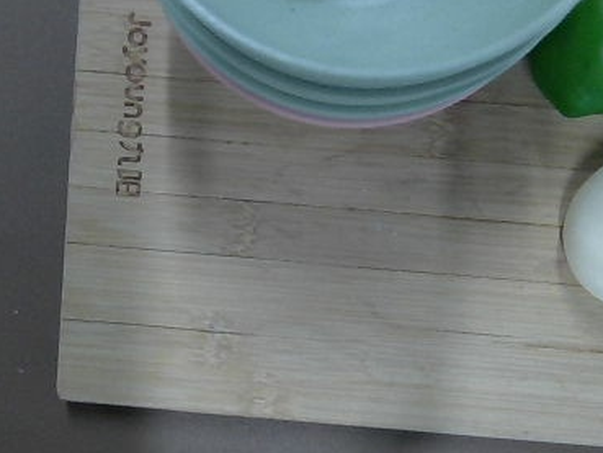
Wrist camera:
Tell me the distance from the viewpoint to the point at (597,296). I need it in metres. Looks like 0.288 m.
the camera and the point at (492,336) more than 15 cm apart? yes
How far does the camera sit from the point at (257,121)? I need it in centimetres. The point at (257,121) sits about 29.8 cm away.
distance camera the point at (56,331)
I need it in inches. I'd say 12.0 in.
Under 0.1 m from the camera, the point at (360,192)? no
